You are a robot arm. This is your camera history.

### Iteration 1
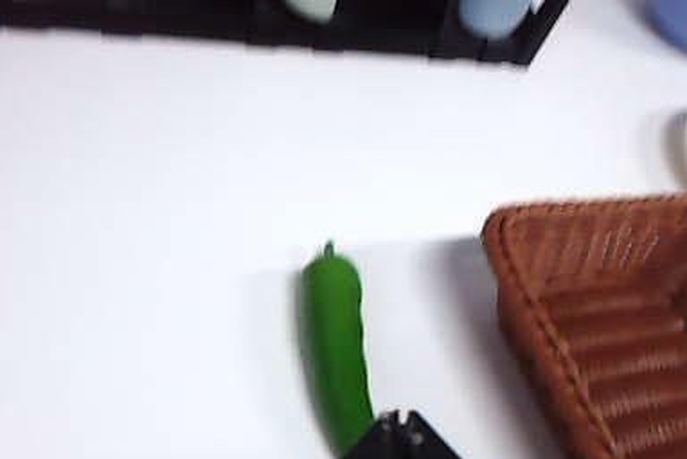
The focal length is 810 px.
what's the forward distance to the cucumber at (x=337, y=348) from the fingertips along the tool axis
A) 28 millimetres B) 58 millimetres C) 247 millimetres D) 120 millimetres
C)
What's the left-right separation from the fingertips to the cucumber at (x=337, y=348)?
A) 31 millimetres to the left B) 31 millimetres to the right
A)

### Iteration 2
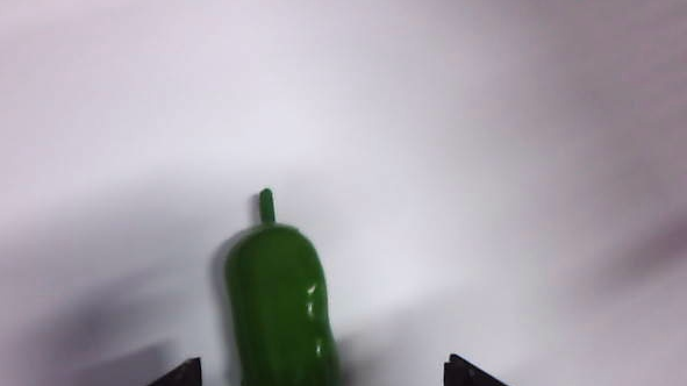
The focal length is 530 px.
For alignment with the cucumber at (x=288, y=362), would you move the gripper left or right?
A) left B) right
A)

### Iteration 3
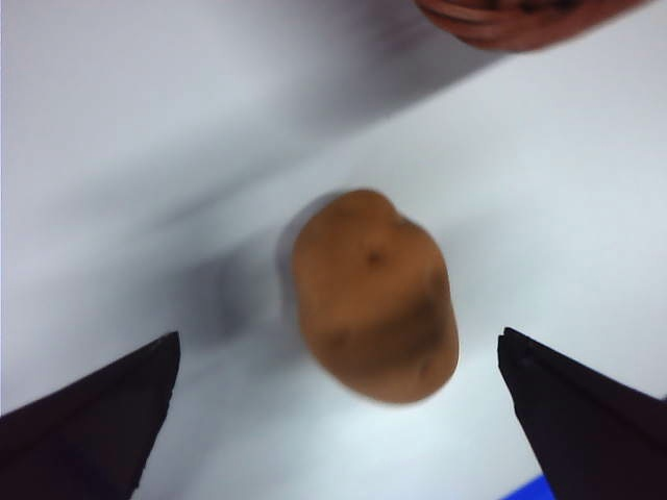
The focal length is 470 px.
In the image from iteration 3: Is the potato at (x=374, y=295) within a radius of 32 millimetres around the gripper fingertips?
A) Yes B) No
B)
